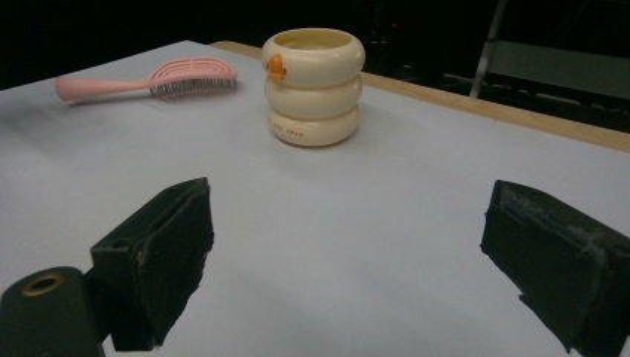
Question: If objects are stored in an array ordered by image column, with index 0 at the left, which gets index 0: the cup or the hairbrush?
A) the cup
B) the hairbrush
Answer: B

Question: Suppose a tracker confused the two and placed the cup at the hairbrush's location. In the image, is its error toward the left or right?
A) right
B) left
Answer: B

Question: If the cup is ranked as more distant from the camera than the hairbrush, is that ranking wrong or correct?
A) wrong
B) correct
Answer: A

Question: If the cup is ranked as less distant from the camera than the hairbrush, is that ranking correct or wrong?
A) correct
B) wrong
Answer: A

